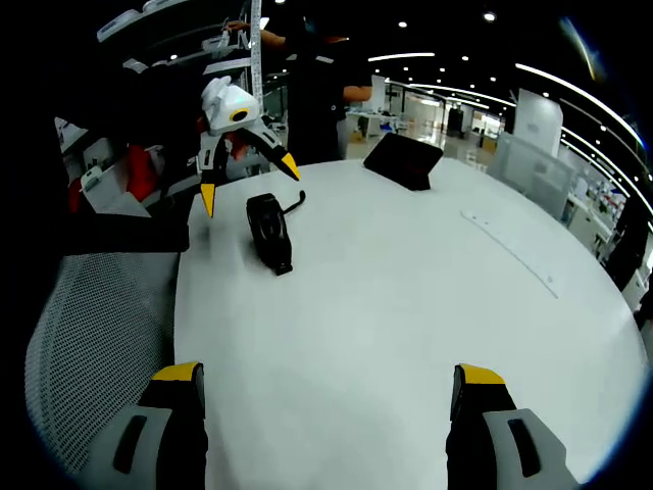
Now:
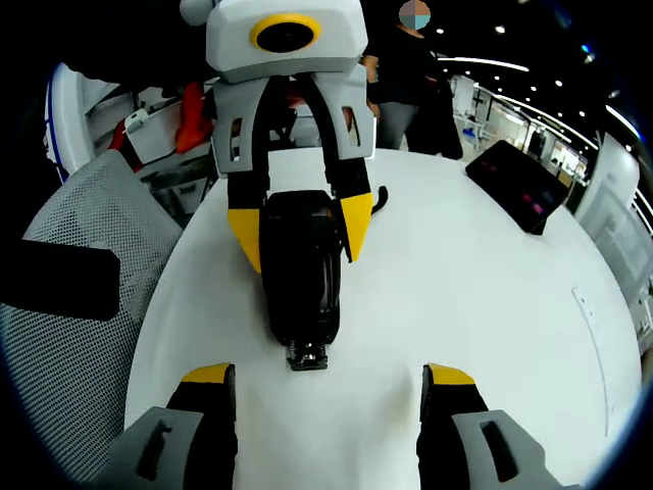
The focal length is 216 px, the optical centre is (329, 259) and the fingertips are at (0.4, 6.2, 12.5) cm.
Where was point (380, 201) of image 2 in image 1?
[300, 199]
